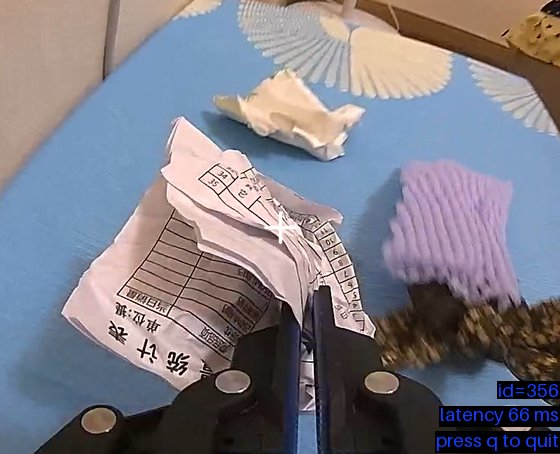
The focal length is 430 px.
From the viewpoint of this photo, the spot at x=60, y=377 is 178 millimeters away.
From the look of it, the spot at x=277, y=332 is 101 millimeters from the camera.
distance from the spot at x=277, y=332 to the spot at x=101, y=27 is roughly 303 millimeters
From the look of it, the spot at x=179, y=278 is 115 millimeters from the camera.
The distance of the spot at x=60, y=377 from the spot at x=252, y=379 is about 142 millimeters.
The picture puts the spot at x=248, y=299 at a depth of 117 millimeters.
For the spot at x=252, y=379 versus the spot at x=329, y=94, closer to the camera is the spot at x=252, y=379.
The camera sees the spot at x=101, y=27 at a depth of 296 millimeters.
